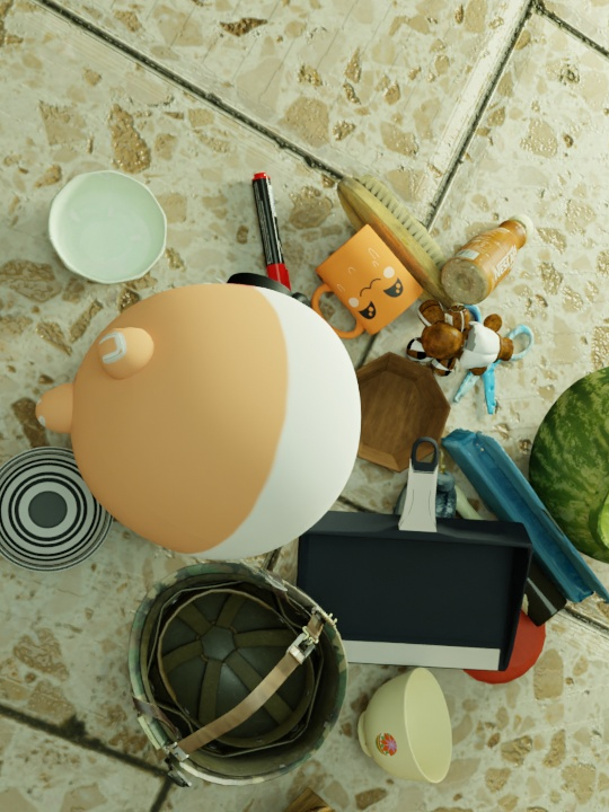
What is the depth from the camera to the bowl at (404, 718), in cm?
110.5
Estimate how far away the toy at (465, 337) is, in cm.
117.8
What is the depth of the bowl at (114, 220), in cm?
106.1
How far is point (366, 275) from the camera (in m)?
1.11
